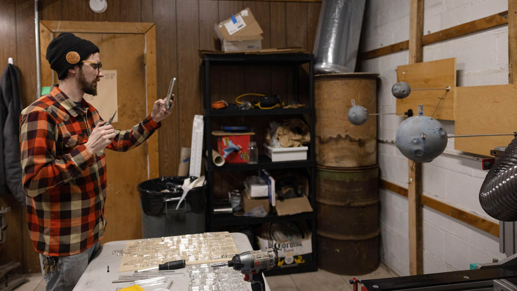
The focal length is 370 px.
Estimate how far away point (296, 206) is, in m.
3.004
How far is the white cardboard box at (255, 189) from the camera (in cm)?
298.2
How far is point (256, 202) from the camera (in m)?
3.002
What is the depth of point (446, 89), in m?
2.221
